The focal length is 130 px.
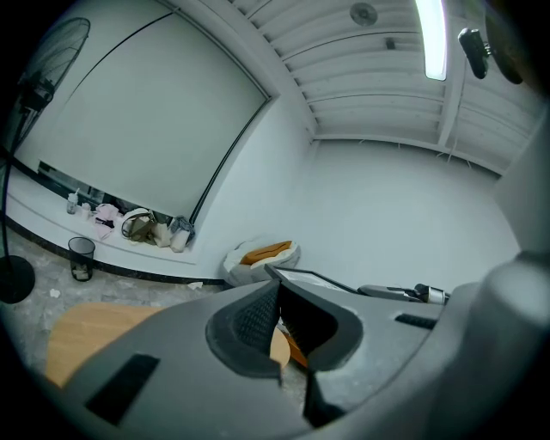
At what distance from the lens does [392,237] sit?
42.13 inches

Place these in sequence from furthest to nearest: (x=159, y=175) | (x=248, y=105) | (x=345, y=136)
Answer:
(x=345, y=136)
(x=248, y=105)
(x=159, y=175)

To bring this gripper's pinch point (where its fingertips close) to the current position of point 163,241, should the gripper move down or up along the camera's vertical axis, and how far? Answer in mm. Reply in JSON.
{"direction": "down", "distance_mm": 150}

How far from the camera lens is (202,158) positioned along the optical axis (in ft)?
3.796

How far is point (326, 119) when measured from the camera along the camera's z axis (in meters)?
1.662

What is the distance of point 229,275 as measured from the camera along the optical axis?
109.1 cm

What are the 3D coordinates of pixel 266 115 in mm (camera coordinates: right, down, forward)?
(-114, -1178, 1251)

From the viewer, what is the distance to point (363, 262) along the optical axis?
45.97 inches

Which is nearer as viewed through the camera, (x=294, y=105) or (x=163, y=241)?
(x=163, y=241)

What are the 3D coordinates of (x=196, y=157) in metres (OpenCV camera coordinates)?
(-0.803, -0.611, 1.109)

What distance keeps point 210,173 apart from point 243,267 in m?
1.036

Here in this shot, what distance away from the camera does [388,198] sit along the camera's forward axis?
3.903 ft

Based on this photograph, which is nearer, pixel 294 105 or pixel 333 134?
pixel 294 105

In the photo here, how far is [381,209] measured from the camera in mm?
1204

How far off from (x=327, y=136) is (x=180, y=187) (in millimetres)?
2110

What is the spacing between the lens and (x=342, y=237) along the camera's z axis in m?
1.369

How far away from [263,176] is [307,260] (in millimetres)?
1140

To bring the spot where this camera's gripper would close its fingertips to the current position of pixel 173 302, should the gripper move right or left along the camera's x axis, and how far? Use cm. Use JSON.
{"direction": "left", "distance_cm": 91.8}

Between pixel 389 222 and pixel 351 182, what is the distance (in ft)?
2.158

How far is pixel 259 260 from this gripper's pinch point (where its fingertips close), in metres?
1.016

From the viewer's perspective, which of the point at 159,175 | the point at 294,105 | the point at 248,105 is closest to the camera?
the point at 159,175

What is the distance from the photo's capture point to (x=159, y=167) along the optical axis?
0.888 m

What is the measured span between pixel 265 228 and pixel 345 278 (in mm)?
1156

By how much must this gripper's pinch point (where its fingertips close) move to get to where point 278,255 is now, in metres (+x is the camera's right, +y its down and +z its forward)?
(0.003, 0.282, 1.042)

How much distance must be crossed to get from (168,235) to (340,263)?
1712 millimetres

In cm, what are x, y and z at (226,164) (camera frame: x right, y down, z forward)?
(-53.3, -57.5, 126.7)

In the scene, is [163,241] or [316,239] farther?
[316,239]
